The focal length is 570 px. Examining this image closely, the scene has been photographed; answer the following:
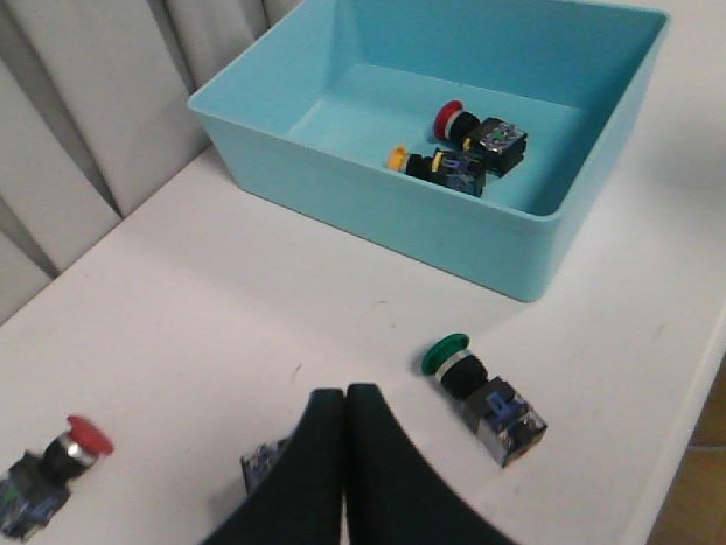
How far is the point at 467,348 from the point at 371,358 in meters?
0.06

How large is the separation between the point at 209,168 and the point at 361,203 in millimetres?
180

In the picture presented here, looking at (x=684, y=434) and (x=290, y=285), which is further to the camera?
(x=290, y=285)

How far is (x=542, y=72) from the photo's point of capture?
19.24 inches

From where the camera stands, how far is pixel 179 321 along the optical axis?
42.0cm

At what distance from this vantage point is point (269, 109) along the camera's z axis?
1.686 feet

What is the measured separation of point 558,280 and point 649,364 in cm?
7.7

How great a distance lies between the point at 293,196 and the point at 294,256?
0.05 m

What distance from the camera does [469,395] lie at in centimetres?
33.0

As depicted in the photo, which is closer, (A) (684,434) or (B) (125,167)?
(A) (684,434)

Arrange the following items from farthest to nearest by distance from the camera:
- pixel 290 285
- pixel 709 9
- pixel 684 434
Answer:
pixel 709 9
pixel 290 285
pixel 684 434

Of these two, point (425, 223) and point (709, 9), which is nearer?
point (425, 223)

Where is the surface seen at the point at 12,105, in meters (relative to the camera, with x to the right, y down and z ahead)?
(-0.223, -0.106, 0.363)

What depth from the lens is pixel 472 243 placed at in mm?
364

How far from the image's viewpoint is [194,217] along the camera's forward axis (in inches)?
18.86

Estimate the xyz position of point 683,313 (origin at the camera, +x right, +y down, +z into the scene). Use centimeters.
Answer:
(20.5, 2.6, 37.4)

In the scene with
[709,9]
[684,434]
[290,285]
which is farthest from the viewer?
[709,9]

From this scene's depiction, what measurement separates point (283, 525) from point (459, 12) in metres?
0.50

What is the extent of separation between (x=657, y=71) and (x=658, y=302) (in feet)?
0.78

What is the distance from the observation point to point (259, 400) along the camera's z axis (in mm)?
375

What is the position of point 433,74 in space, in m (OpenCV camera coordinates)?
(0.069, -0.194, 0.555)

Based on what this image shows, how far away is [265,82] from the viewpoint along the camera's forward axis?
0.50m

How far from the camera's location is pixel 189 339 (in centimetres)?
40.9
